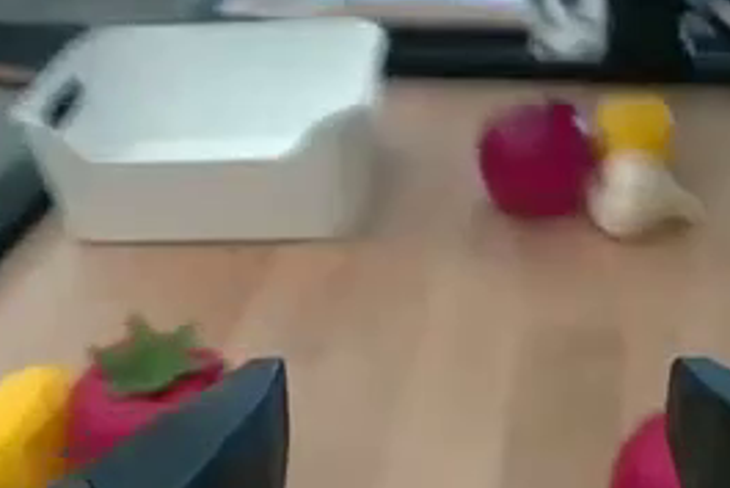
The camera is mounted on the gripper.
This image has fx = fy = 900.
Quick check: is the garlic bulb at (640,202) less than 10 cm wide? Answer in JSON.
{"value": true}
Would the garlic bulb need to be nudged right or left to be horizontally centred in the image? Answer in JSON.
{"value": "left"}
